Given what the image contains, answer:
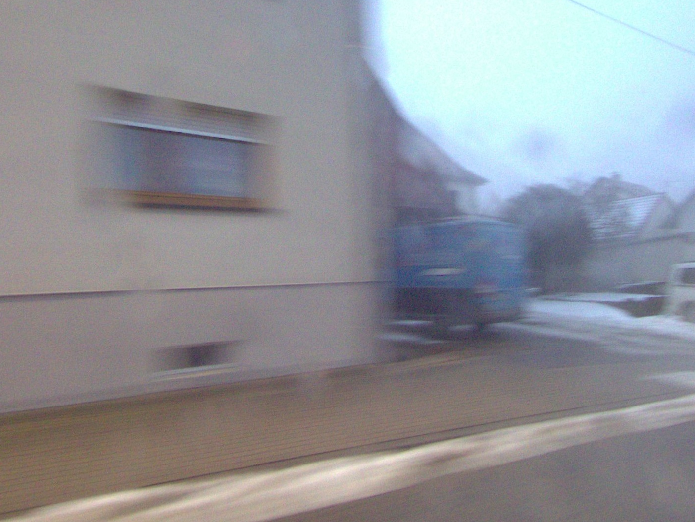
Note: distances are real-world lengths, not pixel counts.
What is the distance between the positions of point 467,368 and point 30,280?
17.8 ft

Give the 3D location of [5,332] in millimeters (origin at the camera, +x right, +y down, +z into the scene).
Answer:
(-3272, 664, 4775)

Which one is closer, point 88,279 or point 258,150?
point 88,279

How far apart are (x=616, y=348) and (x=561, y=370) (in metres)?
2.78

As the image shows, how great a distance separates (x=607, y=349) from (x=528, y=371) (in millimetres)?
2969

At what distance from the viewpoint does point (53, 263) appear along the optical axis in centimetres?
499

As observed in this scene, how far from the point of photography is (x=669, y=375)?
21.5 feet

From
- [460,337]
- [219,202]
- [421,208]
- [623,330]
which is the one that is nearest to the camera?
[219,202]

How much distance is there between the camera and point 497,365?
7.09 m

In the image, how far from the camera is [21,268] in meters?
4.85

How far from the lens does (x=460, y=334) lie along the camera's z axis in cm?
1057

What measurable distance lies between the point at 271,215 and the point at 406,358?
378 centimetres

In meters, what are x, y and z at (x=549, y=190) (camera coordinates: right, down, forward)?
(7.42, -2.48, 17.65)

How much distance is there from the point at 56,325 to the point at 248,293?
2.04 m

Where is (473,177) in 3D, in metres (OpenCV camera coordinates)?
(7.94, -5.02, 30.26)

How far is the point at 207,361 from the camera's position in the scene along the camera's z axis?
25.0 ft

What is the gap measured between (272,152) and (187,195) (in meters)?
1.17

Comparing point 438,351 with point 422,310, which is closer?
point 438,351

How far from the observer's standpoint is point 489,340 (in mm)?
9800

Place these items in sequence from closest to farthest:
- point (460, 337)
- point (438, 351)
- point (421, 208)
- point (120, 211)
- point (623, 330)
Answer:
point (120, 211) → point (438, 351) → point (460, 337) → point (623, 330) → point (421, 208)

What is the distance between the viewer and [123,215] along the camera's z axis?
5.38 m

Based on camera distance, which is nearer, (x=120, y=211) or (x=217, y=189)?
(x=120, y=211)

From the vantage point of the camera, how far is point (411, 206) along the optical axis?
17.6 meters
